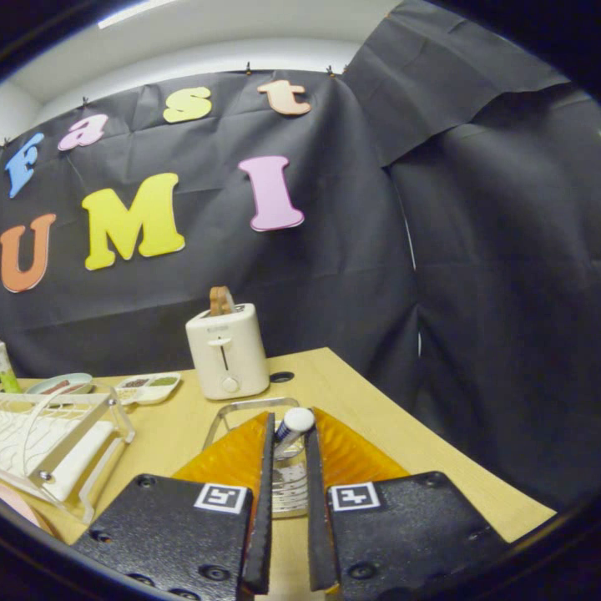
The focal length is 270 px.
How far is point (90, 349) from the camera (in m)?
0.671
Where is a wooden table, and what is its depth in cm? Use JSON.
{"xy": [383, 417], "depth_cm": 32.0}
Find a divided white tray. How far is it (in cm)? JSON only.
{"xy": [148, 389], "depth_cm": 50.4}
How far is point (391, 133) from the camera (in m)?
0.678
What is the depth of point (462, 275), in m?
0.601
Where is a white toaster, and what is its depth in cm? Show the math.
Position in the image: (227, 352)
Endpoints: (192, 360), (262, 345)
Span in pixels = sqrt((262 - 192)^2 + (360 - 345)^2) = 72 px
Physical span: about 12.4 cm
Depth = focal length * physical span / span in pixels = 270 * 12.4 / 72 = 46.5 cm
